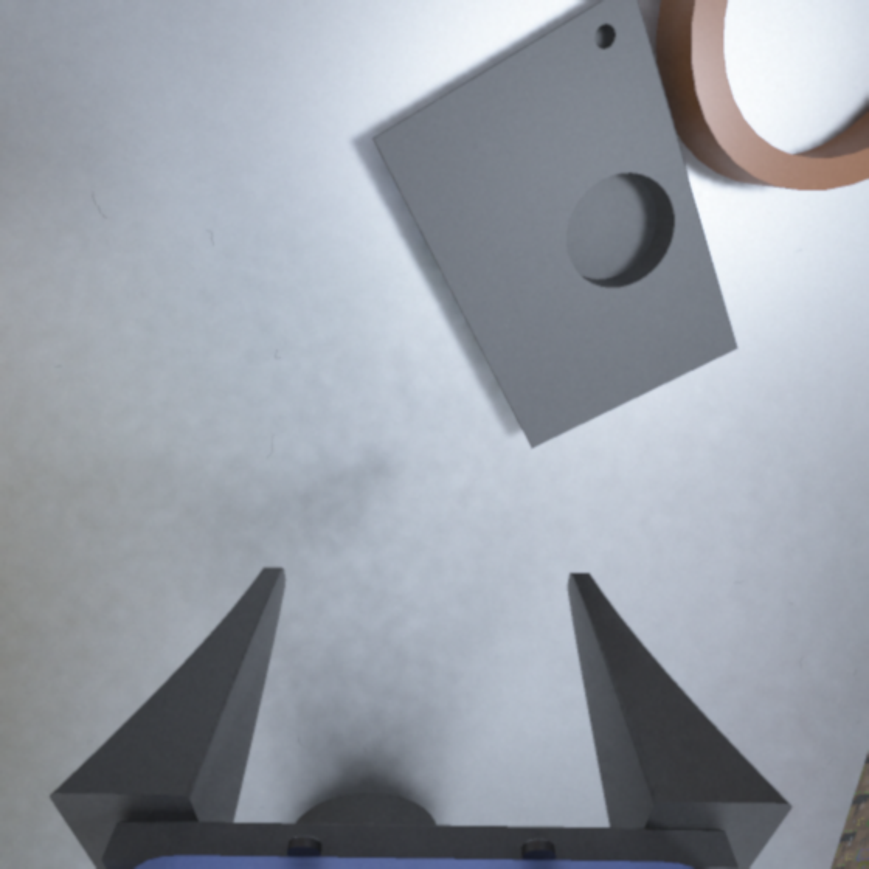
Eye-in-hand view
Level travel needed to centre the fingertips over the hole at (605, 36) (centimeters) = 13.4
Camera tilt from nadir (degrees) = 27
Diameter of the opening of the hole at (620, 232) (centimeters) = 3.6
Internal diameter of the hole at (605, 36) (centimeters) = 0.6
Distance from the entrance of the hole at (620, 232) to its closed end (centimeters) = 1.4
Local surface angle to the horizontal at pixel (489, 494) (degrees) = 0
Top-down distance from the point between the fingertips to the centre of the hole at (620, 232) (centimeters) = 9.7
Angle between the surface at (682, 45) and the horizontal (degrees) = 90
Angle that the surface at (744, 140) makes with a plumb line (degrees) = 90
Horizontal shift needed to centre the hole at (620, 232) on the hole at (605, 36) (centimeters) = 5.4
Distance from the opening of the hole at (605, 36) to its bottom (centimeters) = 0.7
